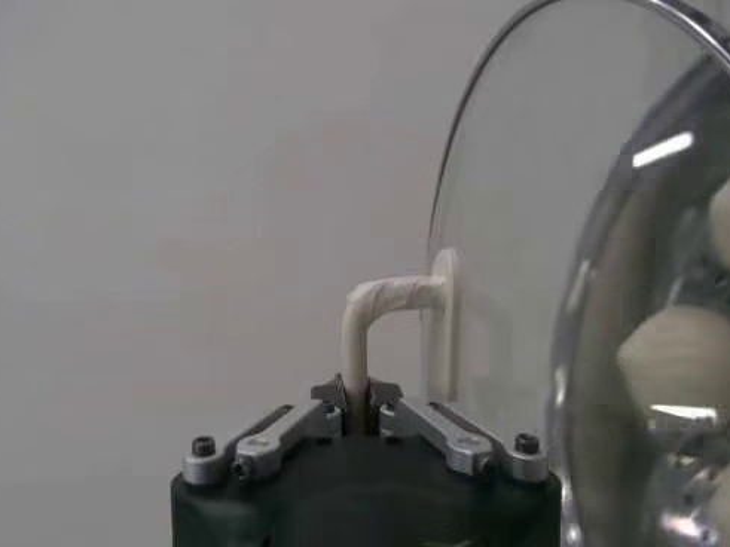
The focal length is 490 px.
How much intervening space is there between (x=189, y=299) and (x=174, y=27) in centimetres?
29.4

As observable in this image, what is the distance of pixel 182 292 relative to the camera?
0.496 meters

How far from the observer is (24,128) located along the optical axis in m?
0.489

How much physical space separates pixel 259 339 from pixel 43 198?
0.895ft

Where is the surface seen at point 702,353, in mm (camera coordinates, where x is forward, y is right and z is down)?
(289, 189, 45)

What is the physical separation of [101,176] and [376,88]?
1.007ft

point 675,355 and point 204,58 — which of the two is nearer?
point 675,355

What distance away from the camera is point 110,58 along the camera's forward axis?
50.5 cm

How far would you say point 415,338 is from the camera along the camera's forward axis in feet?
1.621

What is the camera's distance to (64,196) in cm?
49.0

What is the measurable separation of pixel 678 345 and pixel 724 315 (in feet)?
0.108

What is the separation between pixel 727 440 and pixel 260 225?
410mm

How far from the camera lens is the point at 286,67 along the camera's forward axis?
513 millimetres

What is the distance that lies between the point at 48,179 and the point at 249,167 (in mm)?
213

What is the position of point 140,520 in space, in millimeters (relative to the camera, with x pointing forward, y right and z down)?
(468, -225, 247)

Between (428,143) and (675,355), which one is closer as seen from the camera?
(675,355)

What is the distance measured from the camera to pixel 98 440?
471 mm

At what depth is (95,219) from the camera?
1.617 feet

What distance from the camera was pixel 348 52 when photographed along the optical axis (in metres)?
0.519

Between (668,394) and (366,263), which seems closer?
(668,394)

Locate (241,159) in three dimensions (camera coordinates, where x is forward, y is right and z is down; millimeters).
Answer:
(512, -132, -121)
